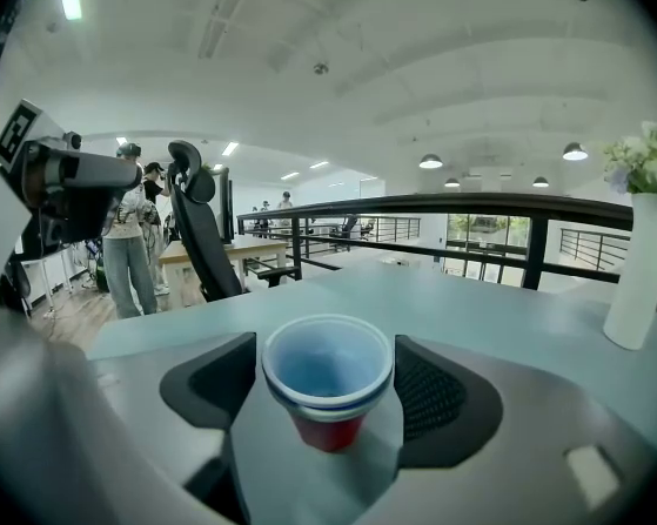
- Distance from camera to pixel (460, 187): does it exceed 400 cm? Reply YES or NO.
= YES
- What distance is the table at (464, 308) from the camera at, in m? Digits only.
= 0.310
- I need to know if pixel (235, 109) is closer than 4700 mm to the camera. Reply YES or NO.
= YES
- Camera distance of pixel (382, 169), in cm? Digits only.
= 477.1
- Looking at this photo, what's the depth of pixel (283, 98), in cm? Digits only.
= 236.2
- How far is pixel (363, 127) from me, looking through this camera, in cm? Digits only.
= 367.4
